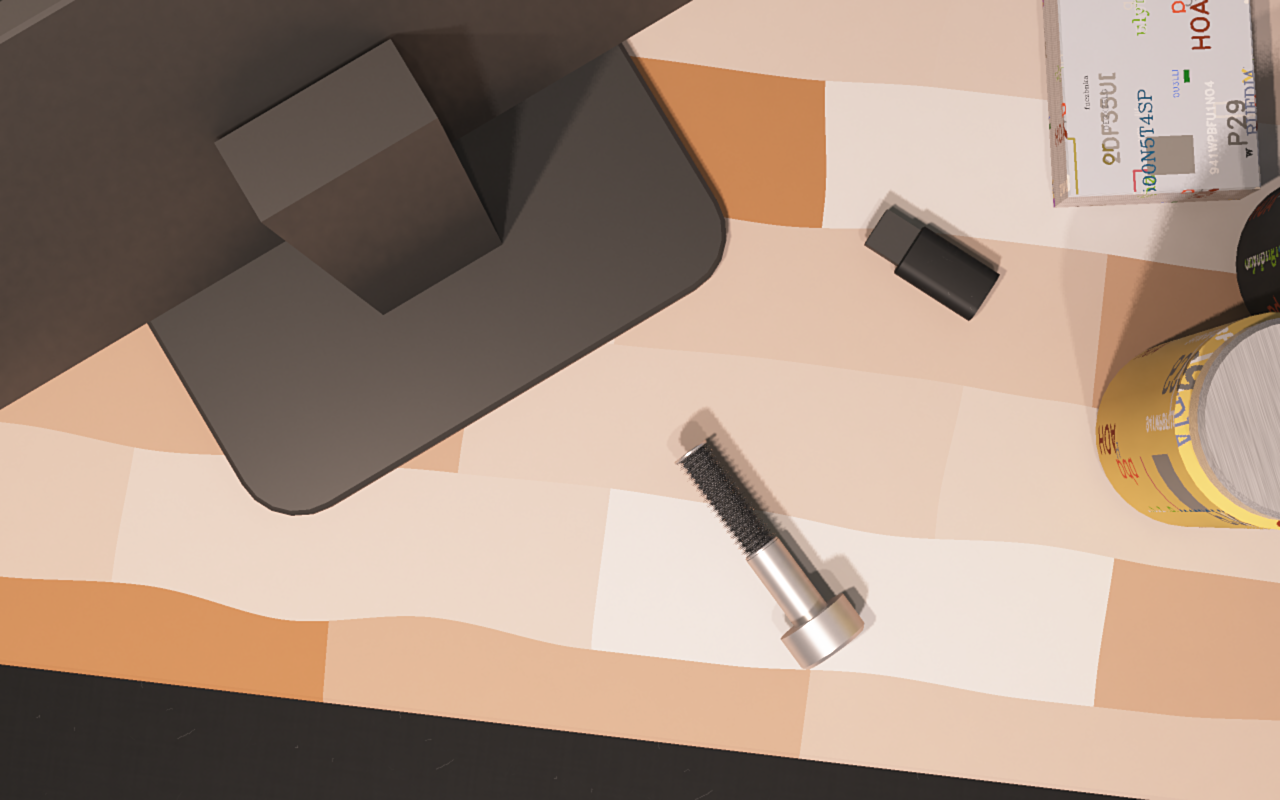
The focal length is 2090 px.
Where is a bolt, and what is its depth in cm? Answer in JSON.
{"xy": [776, 569], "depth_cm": 81.3}
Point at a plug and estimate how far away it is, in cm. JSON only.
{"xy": [933, 264], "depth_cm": 82.8}
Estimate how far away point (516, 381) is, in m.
0.829
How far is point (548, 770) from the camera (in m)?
1.570
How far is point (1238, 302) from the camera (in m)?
0.841
